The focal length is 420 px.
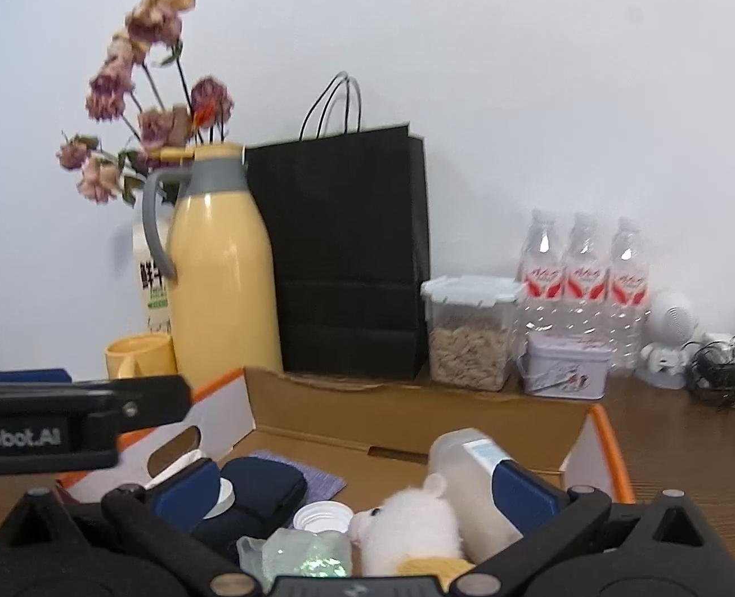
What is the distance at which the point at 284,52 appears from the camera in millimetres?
620

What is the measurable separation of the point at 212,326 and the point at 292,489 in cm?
24.9

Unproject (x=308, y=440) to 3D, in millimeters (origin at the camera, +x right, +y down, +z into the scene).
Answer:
(-57, 135, 380)

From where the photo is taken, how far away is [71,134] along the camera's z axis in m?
0.808

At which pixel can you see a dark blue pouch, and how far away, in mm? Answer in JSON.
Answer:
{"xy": [261, 492], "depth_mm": 254}

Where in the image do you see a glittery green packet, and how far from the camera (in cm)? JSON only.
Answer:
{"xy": [307, 557], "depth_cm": 17.0}

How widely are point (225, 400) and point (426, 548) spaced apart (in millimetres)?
251

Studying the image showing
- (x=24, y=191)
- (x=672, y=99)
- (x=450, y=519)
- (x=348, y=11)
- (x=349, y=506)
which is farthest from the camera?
(x=24, y=191)

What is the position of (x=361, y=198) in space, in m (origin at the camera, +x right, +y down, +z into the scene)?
(-0.007, -0.126, 0.519)

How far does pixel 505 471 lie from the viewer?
0.113 metres

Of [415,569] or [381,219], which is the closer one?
[415,569]

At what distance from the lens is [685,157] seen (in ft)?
1.526

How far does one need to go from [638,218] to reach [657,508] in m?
0.577

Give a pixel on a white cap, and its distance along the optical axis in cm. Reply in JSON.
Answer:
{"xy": [323, 517], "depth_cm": 24.8}

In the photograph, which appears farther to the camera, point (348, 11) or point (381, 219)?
point (348, 11)

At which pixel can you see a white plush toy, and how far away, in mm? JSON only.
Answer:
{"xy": [408, 532], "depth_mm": 184}

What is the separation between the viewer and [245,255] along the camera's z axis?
0.464m

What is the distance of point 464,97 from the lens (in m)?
0.557

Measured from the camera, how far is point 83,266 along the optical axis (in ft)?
2.835

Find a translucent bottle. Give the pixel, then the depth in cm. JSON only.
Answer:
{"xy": [470, 475], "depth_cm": 22.5}

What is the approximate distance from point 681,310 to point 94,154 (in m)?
0.947

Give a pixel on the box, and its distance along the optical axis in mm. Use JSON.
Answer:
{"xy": [413, 419], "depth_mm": 343}

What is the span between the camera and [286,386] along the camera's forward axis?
0.380m
